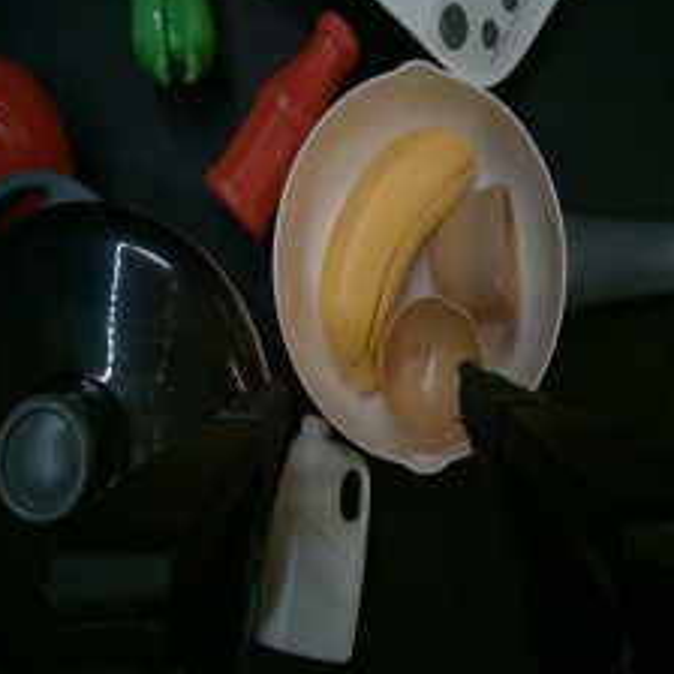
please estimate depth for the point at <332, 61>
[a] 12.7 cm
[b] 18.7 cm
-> [b]
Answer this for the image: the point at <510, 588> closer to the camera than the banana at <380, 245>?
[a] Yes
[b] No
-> [b]
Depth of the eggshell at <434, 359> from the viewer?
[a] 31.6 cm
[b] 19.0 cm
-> [b]
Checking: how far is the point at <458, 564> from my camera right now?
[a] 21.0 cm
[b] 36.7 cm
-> [a]
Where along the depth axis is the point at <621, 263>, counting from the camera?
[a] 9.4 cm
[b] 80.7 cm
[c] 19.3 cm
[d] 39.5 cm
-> [c]
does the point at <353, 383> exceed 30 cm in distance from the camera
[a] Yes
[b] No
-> [b]
